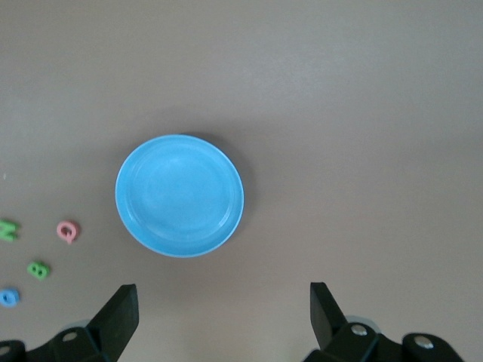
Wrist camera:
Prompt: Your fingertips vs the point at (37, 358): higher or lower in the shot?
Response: higher

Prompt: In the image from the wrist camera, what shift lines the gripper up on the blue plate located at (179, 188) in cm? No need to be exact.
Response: left by 9 centimeters, then up by 1 centimeter

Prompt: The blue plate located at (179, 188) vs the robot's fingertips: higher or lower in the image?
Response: higher

